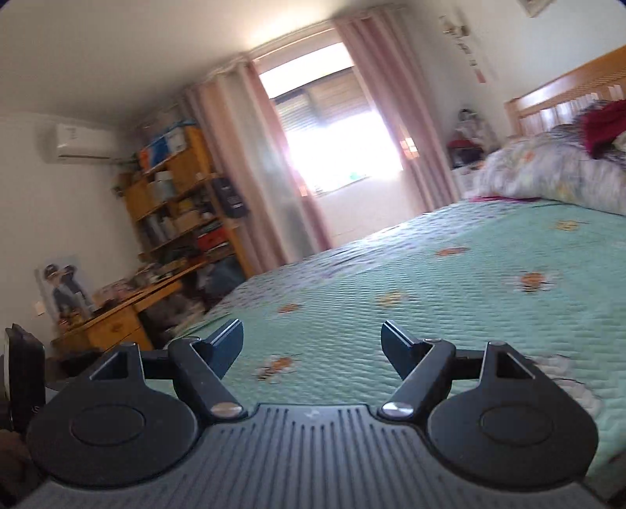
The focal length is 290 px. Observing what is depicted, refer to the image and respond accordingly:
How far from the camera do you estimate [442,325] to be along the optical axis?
0.416 meters

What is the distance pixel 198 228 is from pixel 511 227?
2.359m

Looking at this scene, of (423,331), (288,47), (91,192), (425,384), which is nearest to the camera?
(425,384)

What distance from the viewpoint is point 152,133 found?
95.89 inches

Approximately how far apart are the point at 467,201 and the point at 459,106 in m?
1.456

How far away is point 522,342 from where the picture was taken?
0.274m

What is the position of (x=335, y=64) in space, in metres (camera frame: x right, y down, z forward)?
(0.247, -2.211, 2.866)

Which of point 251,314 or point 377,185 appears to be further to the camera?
point 377,185

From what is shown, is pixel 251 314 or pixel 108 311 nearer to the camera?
pixel 251 314

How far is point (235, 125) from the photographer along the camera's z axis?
2485 millimetres

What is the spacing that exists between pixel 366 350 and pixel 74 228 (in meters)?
2.381

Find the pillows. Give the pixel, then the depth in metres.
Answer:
(548, 180), 0.768 metres

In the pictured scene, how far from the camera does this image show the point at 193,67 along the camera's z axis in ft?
7.490

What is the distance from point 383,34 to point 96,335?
327.0 centimetres

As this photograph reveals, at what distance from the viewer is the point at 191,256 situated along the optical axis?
2.450 meters

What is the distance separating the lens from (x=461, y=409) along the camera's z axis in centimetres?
5.2

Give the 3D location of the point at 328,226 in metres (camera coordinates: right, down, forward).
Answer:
(0.131, -0.271, 2.674)

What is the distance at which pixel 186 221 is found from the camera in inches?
95.02
